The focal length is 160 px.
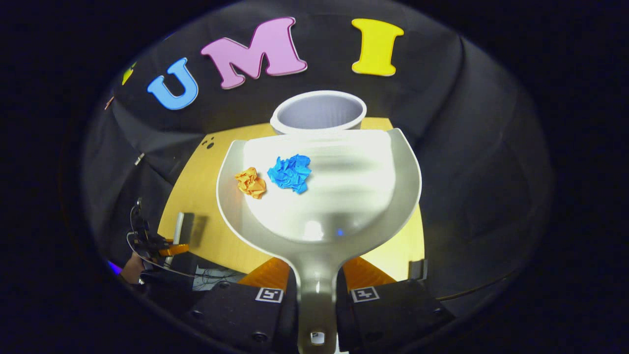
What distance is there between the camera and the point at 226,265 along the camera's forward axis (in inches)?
10.23

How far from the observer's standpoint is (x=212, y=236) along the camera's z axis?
304mm

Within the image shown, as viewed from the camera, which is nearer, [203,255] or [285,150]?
[285,150]

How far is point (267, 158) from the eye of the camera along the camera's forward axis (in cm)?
18.6

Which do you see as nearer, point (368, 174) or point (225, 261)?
point (368, 174)

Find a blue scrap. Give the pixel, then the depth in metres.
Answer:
(289, 172), 0.170 metres

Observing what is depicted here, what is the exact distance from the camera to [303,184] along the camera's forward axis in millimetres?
168

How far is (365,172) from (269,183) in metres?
0.111

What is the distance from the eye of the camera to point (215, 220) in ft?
1.079

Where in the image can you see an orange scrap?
(250, 181)

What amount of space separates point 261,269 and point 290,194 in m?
0.095

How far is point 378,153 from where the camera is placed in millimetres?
172

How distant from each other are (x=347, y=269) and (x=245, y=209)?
123 millimetres

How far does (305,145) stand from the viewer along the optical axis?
7.25 inches

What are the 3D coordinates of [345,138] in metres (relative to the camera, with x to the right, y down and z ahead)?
(0.036, -0.057, 0.178)

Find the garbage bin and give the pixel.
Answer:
[318, 112]

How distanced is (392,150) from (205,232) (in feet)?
1.449

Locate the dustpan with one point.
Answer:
(343, 196)

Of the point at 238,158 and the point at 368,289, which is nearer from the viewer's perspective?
the point at 368,289

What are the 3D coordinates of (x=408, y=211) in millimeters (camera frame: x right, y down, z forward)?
(80, 29, 116)

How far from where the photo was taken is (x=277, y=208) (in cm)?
16.4
